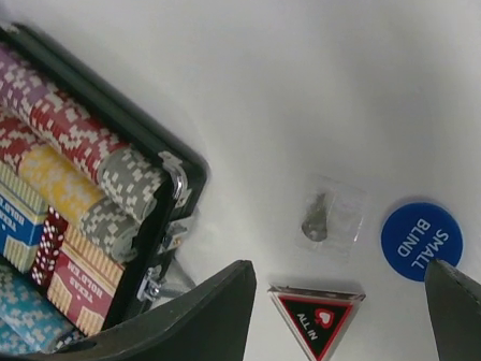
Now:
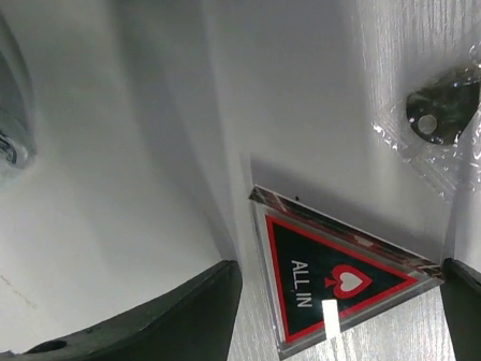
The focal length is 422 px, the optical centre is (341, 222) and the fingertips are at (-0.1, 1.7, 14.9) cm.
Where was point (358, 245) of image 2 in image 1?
[327, 297]
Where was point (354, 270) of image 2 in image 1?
[323, 310]
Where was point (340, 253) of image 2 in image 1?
[315, 303]
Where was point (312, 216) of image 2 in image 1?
[302, 290]
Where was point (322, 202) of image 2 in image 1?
[300, 283]
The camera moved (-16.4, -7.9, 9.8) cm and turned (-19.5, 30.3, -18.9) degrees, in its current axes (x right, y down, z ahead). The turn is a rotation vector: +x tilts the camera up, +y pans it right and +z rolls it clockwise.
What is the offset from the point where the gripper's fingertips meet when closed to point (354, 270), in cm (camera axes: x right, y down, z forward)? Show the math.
Match in image 1: (323, 310)
Lens distortion: small
With the camera's turn undone = (323, 310) rotated by (19.5, -30.3, 18.9) degrees = (64, 111)
Disparity in x = 64 - 354 = -290 px
Pixels from centre = 64 - 341 = -277 px
Depth = (focal length * move right - pixels from centre * move ahead) / disparity = (422 * (-16.4) - (-277) * 9.8) / (-290) = (-6920.8 - (-2714.6)) / (-290) = -4206.2 / (-290) = 14.5 cm
Right of the camera = (x - centre x) * depth / focal length = (354 - 341) * 14.5 / 422 = 0.4 cm
Down from the camera = (y - centre y) * depth / focal length = (270 - 222) * 14.5 / 422 = 1.6 cm
From the fingertips = (right, down, depth) - fingertips = (0.4, 1.6, 14.5) - (-0.1, 1.7, 14.9) = (0.5, -0.1, -0.4) cm
Would the fingertips close on that exact spot? yes
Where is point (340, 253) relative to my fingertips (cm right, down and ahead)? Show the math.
Match in image 1: (315, 303)
Lens distortion: small
With the camera's turn undone = (315, 303) rotated by (19.5, -30.3, 18.9) degrees = (55, 100)
Disparity in x = 55 - 340 = -285 px
Pixels from centre = 55 - 341 = -286 px
Depth = (focal length * move right - pixels from centre * move ahead) / disparity = (422 * (-16.4) - (-286) * 9.8) / (-285) = (-6920.8 - (-2802.8)) / (-285) = -4118 / (-285) = 14.4 cm
Right of the camera = (x - centre x) * depth / focal length = (340 - 341) * 14.4 / 422 = 0.0 cm
Down from the camera = (y - centre y) * depth / focal length = (253 - 222) * 14.4 / 422 = 1.1 cm
From the fingertips = (right, down, depth) - fingertips = (0.0, 1.1, 14.4) - (-0.1, 1.7, 14.9) = (0.1, -0.6, -0.5) cm
Would the fingertips close on that exact spot? yes
